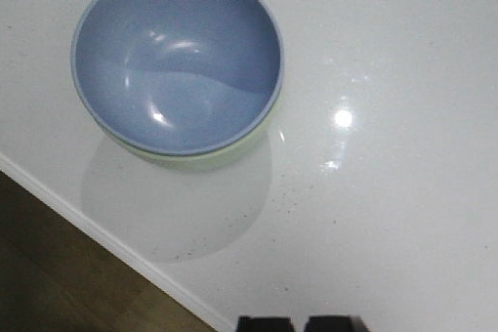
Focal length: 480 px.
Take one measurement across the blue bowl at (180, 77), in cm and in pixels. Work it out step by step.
True size ~ 12.5 cm
Edge pixels: (73, 78), (281, 78)
Size in the image = 281 - 73 = 208 px
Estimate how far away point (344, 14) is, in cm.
40.5
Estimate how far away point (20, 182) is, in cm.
35.4
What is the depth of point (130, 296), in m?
1.04
